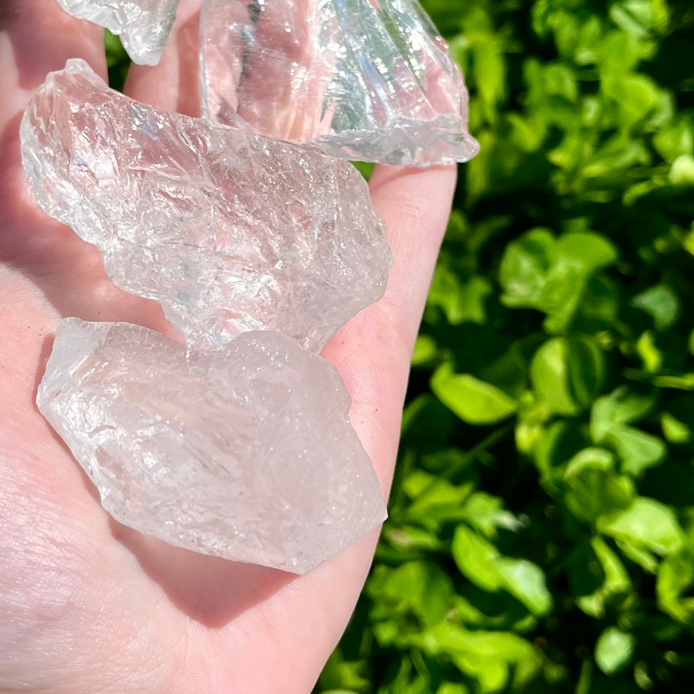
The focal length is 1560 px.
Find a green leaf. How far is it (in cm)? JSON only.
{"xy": [499, 570], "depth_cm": 28.0}
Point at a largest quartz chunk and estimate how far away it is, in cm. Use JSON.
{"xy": [204, 214], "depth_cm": 26.6}
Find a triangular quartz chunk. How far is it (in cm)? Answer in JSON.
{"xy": [338, 53], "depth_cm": 29.1}
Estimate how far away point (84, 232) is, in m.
0.257
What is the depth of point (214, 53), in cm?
28.2
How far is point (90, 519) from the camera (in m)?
0.233
